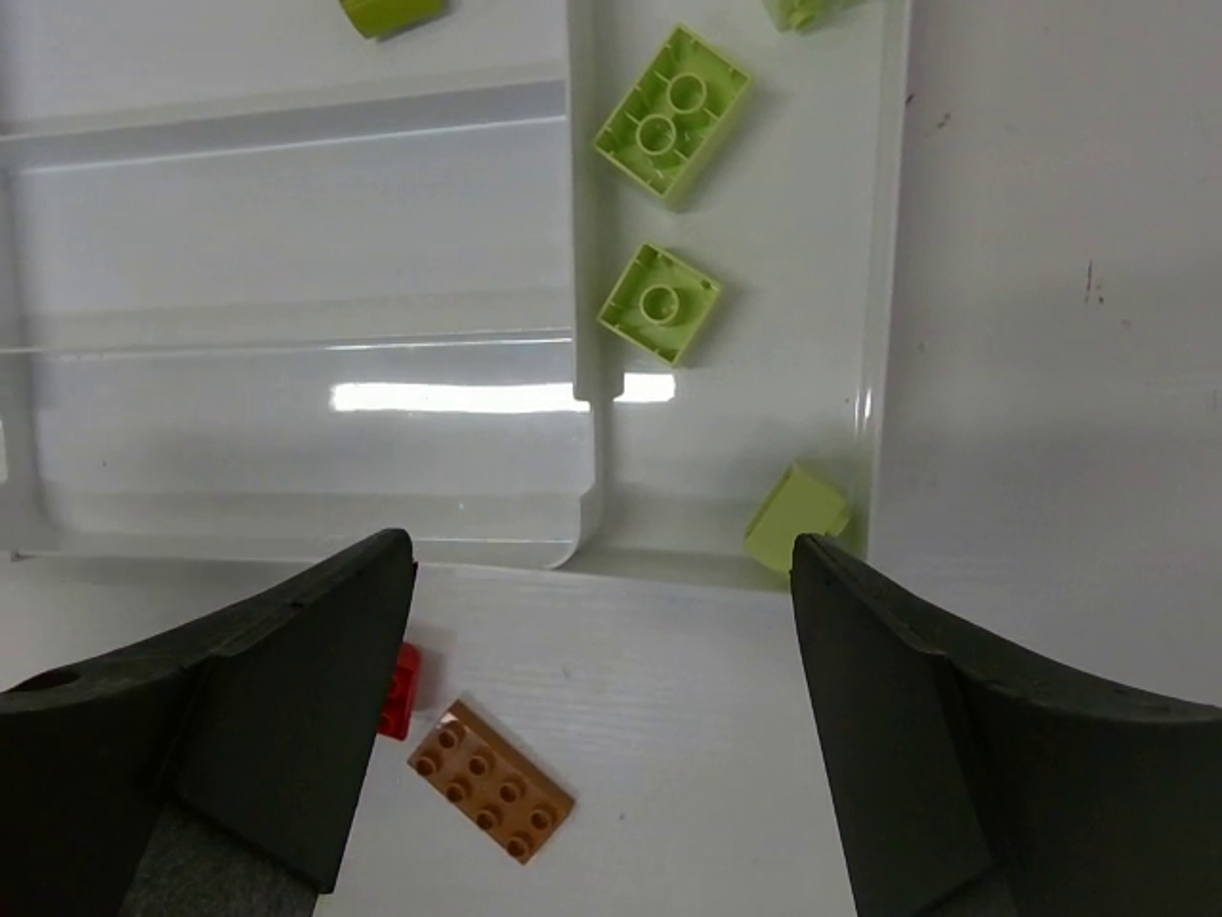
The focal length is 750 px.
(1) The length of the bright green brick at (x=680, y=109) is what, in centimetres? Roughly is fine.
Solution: 5cm
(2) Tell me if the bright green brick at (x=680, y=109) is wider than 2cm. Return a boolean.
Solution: True
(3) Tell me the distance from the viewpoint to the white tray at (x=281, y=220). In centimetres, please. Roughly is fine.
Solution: 30cm
